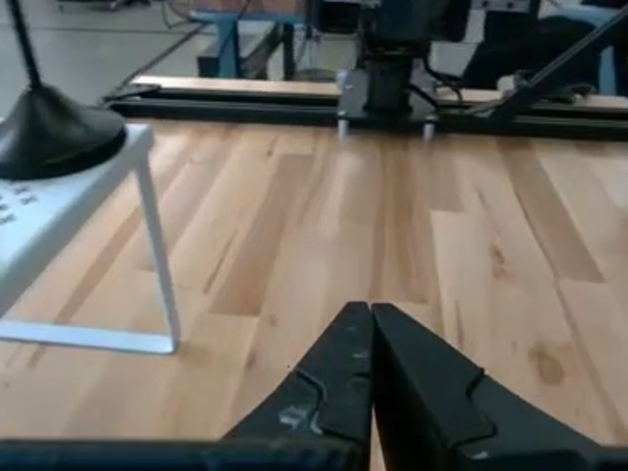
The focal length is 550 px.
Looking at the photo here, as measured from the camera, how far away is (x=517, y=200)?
55.2 cm

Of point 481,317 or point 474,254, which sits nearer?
point 481,317

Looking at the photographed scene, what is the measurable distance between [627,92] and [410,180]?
16.25 inches

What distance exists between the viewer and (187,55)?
4027 mm

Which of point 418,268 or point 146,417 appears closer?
point 146,417

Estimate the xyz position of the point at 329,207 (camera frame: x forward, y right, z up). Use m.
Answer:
(0.541, 0.015, 0.027)

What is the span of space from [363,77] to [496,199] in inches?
10.31

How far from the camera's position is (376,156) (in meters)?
0.645

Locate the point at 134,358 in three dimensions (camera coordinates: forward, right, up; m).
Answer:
(0.366, -0.120, -0.082)

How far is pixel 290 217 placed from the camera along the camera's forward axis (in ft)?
1.723

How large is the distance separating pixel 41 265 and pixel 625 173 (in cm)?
60.6

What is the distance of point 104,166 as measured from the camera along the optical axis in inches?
10.21

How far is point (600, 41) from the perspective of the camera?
615mm

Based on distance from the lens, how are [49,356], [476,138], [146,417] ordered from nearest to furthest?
1. [146,417]
2. [49,356]
3. [476,138]

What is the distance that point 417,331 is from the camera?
9.0 centimetres

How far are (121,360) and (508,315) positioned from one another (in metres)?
0.275

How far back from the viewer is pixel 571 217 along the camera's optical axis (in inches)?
20.51

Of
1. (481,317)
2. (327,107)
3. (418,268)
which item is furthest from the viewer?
(327,107)

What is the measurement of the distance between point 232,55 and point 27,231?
1.722m

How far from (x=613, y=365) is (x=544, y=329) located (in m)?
0.049

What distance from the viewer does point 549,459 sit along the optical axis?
3.9 centimetres

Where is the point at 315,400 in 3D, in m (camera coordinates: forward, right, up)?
(0.067, 0.000, -0.020)

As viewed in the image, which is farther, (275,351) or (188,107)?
(188,107)
